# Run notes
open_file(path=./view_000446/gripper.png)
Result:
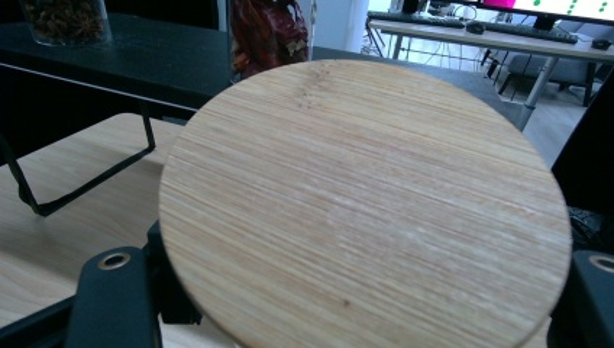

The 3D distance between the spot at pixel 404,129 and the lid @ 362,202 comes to 2.6 cm.
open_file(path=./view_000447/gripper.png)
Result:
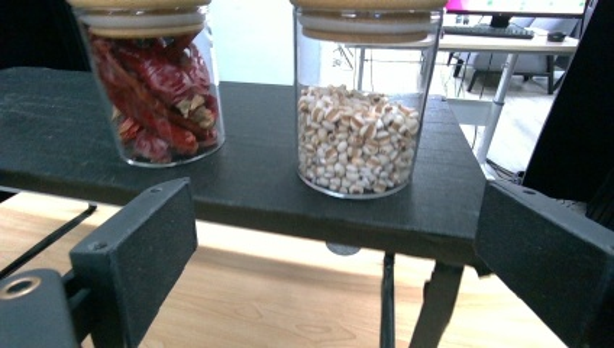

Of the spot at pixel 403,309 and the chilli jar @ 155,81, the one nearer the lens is the chilli jar @ 155,81.
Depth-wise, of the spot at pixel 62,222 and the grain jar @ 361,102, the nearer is the grain jar @ 361,102.
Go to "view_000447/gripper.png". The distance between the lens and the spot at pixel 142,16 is 13.9 cm.
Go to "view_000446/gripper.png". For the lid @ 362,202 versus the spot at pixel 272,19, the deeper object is the spot at pixel 272,19.
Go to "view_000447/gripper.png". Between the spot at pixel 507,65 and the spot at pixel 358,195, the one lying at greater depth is the spot at pixel 507,65.
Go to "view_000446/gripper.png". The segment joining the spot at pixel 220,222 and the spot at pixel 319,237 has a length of 2.1 cm.
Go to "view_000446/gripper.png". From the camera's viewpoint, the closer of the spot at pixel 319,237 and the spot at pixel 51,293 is the spot at pixel 319,237.
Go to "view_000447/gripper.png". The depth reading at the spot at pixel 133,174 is 15.3 cm.
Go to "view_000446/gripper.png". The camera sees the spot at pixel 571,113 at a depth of 258.6 cm.
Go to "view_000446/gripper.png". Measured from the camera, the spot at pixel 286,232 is 6.5 cm away.
